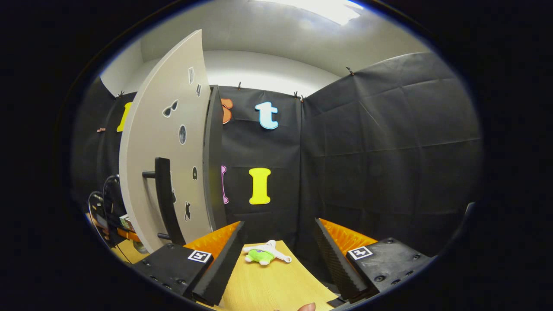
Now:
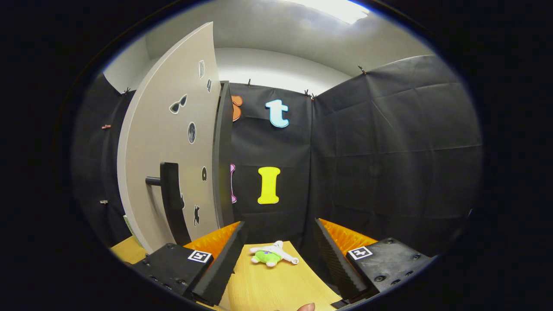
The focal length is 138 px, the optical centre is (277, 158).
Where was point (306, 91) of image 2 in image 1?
[295, 93]
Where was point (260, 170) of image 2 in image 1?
[251, 171]
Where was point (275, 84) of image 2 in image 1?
[265, 86]
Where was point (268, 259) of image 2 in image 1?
[261, 258]
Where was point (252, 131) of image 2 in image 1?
[242, 134]
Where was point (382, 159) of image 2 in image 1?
[370, 157]
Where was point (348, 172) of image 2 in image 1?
[337, 171]
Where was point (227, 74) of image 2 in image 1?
[219, 77]
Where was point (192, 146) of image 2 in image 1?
[183, 147]
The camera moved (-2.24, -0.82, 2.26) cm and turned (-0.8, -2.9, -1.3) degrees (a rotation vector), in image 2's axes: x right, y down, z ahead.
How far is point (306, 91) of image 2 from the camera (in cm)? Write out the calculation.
Match in image 1: (295, 93)
Lens distortion: too large to triangulate
Estimated depth ≈ 124.6 cm
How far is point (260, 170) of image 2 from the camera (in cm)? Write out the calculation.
Match in image 1: (251, 171)
Lens distortion: small
Without the rotation = (251, 171) rotated by (0.8, 2.9, 1.3) degrees = (258, 168)
Shift in x = 258 - 260 = -2 px, too small to triangulate
Estimated depth ≈ 100.8 cm
